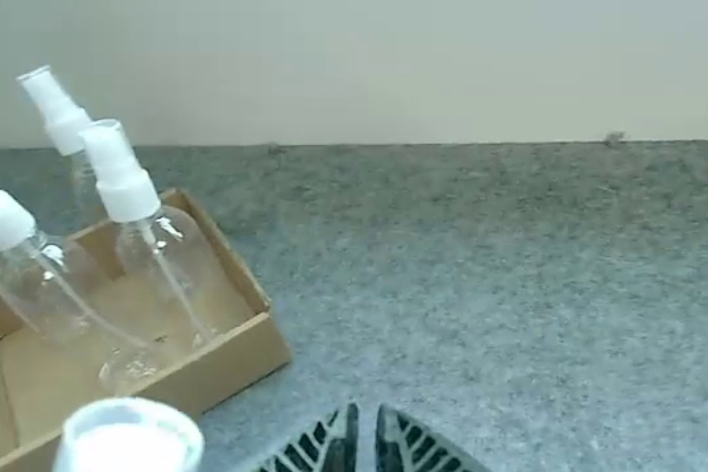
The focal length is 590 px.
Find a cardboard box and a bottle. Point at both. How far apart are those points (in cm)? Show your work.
Cardboard box: at (27, 385), depth ≈ 35.1 cm
Bottle: at (65, 118), depth ≈ 29.9 cm
Difference across the image ≈ 15.0 cm
Depth difference = 35.1 - 29.9 = 5.2 cm
Total distance = √(difference across the image² + depth difference²) = √(15.0² + 5.2²) = 15.9 cm
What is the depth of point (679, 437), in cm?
27.1
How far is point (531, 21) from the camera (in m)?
0.379
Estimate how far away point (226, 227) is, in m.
0.428
